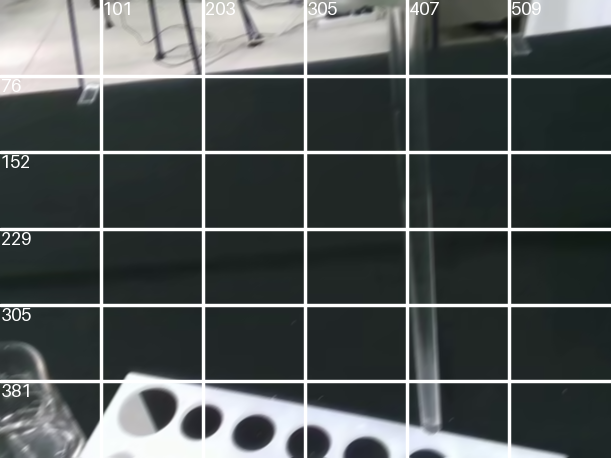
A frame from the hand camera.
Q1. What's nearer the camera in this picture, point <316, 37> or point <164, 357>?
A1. point <164, 357>

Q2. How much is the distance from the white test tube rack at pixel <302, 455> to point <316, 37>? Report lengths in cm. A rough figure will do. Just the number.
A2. 234

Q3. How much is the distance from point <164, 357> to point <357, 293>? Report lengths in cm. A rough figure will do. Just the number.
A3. 15

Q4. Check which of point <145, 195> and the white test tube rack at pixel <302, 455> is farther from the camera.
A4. point <145, 195>

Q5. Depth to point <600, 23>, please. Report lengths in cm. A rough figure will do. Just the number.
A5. 148

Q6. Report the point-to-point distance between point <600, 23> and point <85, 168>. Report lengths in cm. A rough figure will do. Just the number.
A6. 121

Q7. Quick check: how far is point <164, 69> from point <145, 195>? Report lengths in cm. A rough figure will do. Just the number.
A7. 194

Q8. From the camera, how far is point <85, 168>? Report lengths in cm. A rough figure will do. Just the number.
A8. 71

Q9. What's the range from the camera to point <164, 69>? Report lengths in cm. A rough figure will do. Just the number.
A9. 249

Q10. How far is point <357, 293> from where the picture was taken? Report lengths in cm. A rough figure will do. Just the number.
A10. 53

